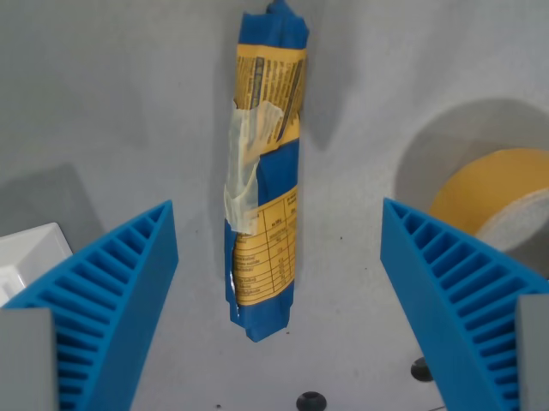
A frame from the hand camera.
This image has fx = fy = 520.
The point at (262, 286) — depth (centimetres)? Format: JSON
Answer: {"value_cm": 24.3}
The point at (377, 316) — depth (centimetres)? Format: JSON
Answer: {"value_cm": 28.8}
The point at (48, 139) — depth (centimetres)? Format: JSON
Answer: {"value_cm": 25.0}
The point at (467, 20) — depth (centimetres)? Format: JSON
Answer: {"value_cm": 22.8}
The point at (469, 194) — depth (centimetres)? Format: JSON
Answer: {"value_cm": 23.5}
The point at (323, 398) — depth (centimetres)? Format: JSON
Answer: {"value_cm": 31.0}
